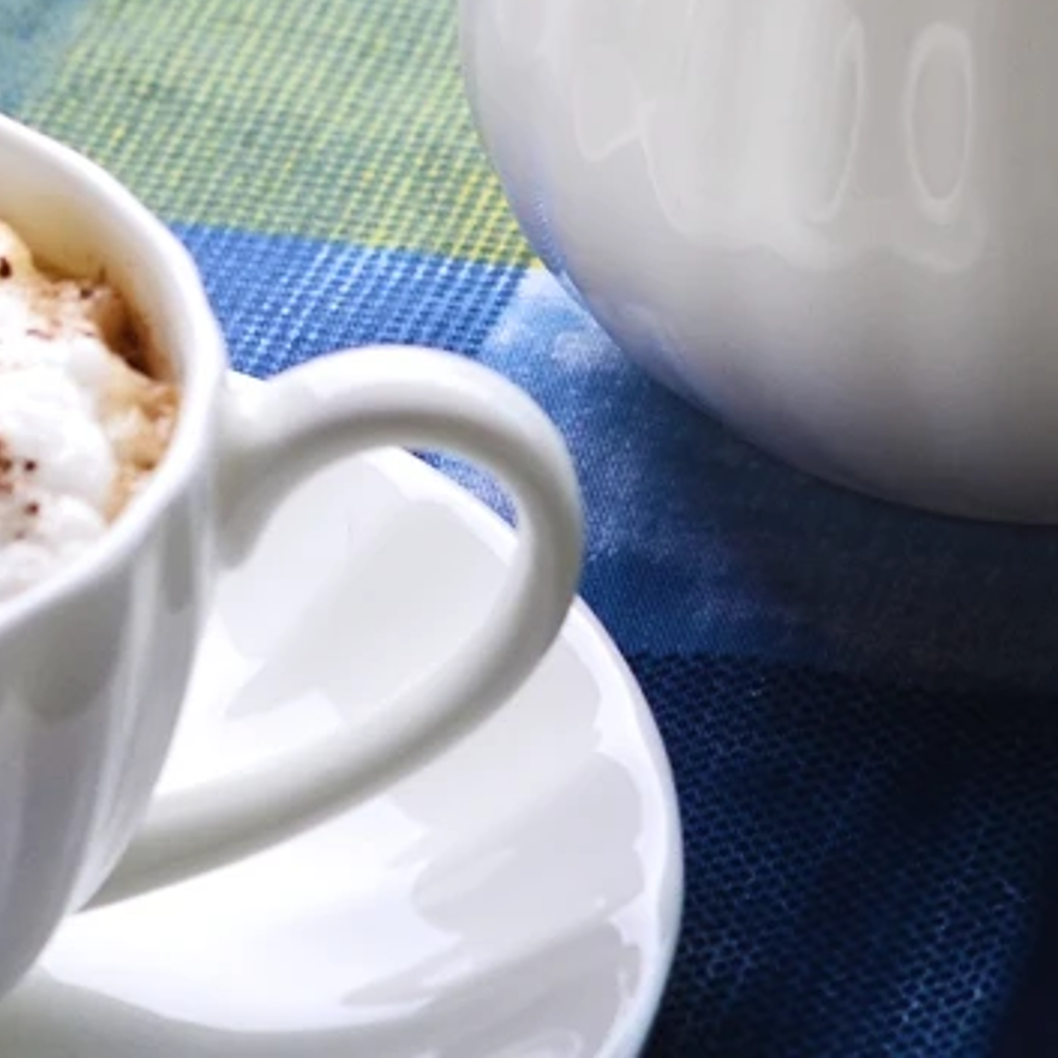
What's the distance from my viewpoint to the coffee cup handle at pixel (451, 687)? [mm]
Approximately 396 millimeters.

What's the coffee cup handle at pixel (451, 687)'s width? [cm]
Probably around 2.6 centimeters.

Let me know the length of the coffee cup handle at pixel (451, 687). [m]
Around 0.042 meters, longest side.

